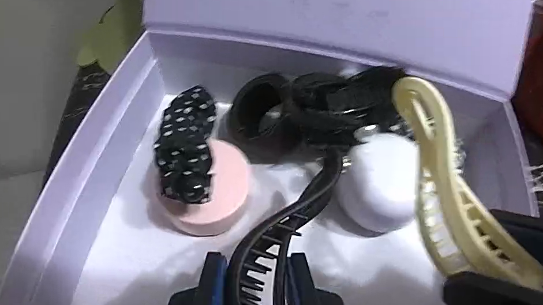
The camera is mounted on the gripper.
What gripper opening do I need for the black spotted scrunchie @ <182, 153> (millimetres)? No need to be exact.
around 23 mm
